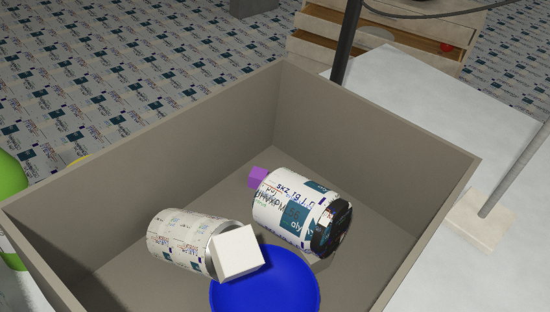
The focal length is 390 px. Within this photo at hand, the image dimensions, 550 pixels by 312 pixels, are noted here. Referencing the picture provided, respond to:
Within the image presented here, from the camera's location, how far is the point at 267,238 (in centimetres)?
53.9

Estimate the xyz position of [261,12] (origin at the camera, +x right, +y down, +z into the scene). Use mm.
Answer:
(-90, -919, 2503)

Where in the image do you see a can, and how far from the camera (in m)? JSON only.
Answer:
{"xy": [187, 238], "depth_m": 0.419}

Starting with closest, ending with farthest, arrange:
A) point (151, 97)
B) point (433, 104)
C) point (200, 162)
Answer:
point (200, 162)
point (433, 104)
point (151, 97)

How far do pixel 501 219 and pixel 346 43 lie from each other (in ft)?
1.186

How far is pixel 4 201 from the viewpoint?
34.0 centimetres

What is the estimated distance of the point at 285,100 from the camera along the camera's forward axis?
23.81 inches

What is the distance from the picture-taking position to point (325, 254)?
458 millimetres

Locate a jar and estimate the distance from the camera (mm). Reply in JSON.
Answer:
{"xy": [301, 212], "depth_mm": 442}

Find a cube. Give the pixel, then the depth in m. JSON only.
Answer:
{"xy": [256, 177], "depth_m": 0.587}

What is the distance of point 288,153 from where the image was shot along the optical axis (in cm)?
66.2

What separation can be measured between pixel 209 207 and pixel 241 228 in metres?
0.207

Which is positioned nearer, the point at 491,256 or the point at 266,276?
the point at 266,276

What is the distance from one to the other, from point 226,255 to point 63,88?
169.7 centimetres

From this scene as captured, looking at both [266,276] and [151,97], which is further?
[151,97]

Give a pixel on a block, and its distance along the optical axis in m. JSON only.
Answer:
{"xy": [235, 253], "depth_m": 0.359}

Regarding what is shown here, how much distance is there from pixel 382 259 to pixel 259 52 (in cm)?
177.6

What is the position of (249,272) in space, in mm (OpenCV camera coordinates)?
(-25, 114, 383)

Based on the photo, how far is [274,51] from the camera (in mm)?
2177

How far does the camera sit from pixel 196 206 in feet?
1.857

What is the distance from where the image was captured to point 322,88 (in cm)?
54.3
